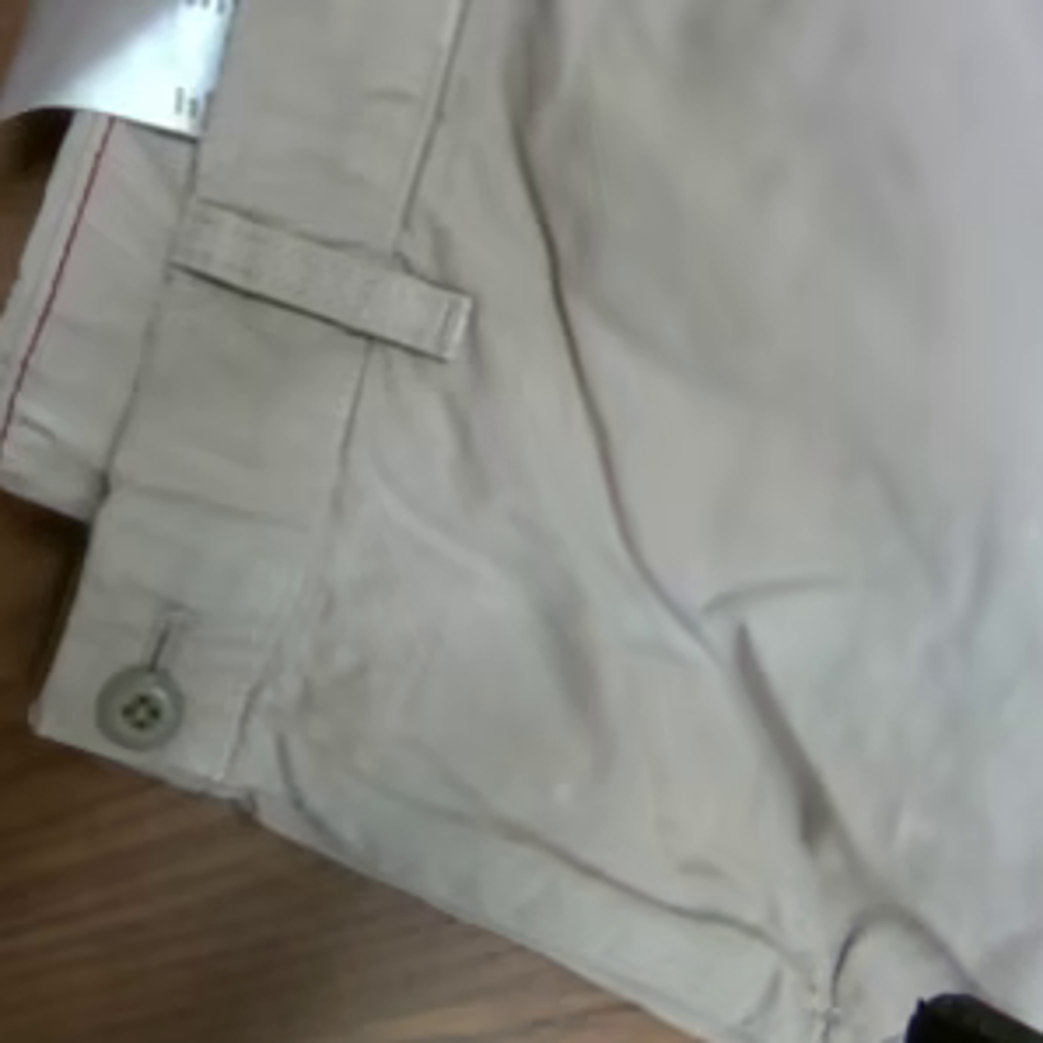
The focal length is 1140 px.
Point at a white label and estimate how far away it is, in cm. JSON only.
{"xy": [120, 57], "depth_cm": 24.0}
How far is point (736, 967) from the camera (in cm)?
26.5
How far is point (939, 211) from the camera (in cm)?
26.7
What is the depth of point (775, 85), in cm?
26.2
